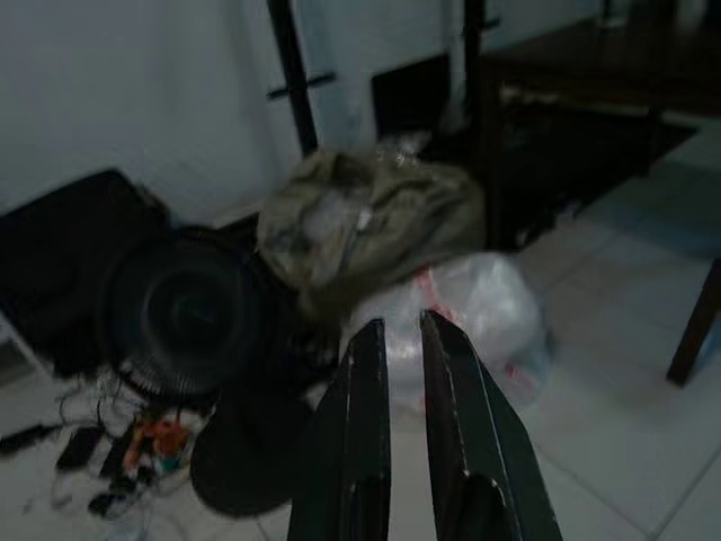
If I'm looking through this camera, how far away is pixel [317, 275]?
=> About 103.3cm from the camera.
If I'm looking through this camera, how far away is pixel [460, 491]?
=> About 6.8cm from the camera.
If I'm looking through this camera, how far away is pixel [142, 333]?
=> About 80.1cm from the camera.
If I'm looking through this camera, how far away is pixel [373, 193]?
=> About 117.8cm from the camera.
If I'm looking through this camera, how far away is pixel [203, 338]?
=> About 86.5cm from the camera.
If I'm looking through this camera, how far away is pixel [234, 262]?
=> About 91.2cm from the camera.
